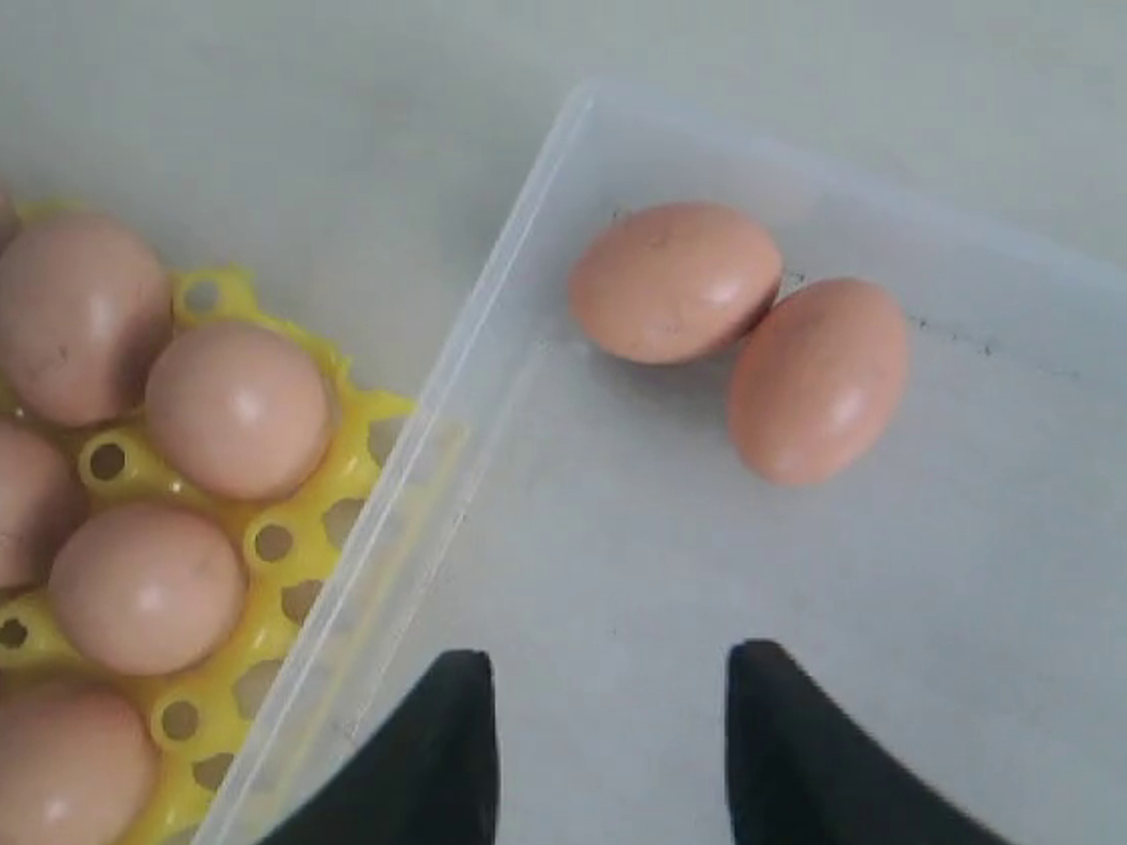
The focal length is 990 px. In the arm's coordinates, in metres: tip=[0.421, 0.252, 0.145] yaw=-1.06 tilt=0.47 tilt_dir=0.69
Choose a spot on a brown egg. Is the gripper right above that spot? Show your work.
Brown egg: at (677, 280)
Going straight down, the gripper lands at: (643, 626)
Error right in the picture ≈ 0.008 m
Error up in the picture ≈ 0.090 m
Picture right, in the arm's axes = (cos(yaw), sin(yaw)) = (cos(-1.06), sin(-1.06)) = (0.489, -0.872)
Picture up, in the arm's axes = (-sin(yaw), cos(yaw)) = (0.872, 0.489)
Move = error right · picture right + error up · picture up = 0.008 · (0.489, -0.872) + 0.090 · (0.872, 0.489) = (0.082, 0.037) m
Goal = tip + move = (0.421, 0.252) + (0.082, 0.037) = (0.503, 0.289) m
Distance to move = √(0.082² + 0.037²) = 0.090 m
Lined up (within 0.02 m)? 0.090 ≥ 0.02, so no
